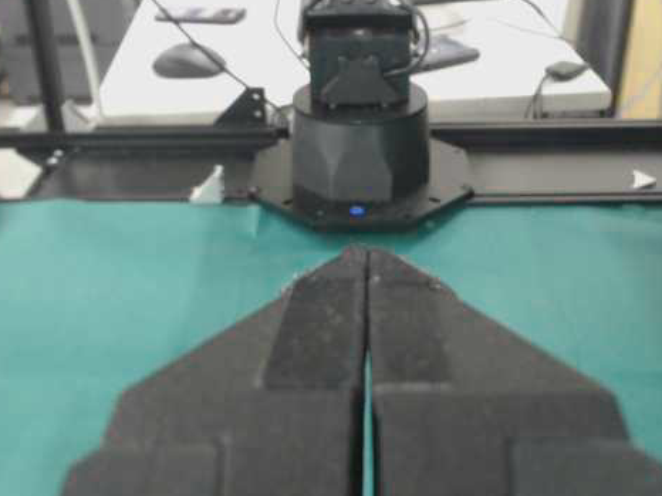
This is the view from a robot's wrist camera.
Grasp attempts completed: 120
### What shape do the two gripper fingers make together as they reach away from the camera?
Together they taper to a narrow tip, somewhat like an arrowhead.

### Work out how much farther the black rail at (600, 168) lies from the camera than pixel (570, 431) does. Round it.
Around 31 inches

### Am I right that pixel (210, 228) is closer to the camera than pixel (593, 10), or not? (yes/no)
Yes

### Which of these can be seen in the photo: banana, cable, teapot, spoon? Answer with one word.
Cable

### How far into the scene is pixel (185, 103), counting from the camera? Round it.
Around 42 inches

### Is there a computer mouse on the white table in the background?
Yes, there is.

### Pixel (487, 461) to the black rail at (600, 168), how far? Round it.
Around 33 inches

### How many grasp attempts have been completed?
120 grasp attempts

